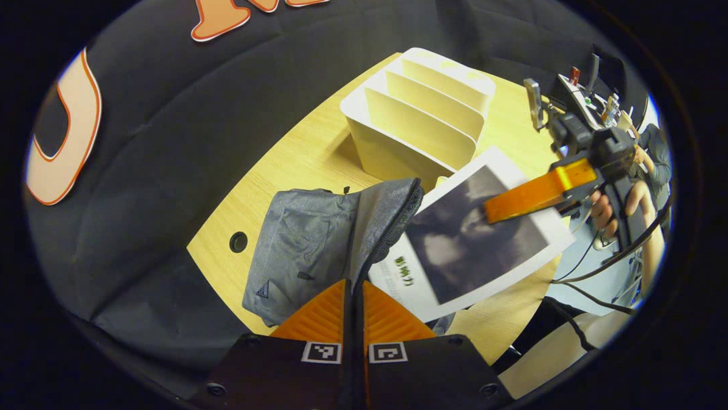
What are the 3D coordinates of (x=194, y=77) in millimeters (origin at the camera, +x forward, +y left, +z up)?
(210, 274, 237)

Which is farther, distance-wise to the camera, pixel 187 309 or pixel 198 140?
pixel 187 309

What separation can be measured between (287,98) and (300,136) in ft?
0.399

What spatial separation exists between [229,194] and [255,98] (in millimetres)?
272

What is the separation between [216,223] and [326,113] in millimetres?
442

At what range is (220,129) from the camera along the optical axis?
33.4 centimetres

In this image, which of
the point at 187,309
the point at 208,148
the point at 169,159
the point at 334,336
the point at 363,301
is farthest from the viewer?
the point at 187,309

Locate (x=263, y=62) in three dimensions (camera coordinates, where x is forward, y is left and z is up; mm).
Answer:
(311, 198, 327)

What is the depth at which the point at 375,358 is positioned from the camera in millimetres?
59

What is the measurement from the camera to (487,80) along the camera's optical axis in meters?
0.373

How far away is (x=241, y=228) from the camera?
425 mm

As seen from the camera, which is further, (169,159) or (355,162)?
(355,162)

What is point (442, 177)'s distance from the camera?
0.941ft

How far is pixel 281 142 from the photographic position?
51.6 centimetres

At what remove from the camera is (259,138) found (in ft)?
1.477

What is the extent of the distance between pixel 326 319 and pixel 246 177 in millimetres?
497

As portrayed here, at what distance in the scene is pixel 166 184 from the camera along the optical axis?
28.5 centimetres

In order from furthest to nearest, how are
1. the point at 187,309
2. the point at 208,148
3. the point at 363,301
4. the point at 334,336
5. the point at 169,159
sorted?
the point at 187,309 → the point at 208,148 → the point at 169,159 → the point at 363,301 → the point at 334,336

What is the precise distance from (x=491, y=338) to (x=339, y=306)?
364 millimetres

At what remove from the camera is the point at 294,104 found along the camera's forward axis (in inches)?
18.74

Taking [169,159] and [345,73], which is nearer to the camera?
[169,159]

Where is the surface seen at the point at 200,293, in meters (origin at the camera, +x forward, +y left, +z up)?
(0.433, 0.454, -0.294)

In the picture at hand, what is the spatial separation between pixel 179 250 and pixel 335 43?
74.9 centimetres
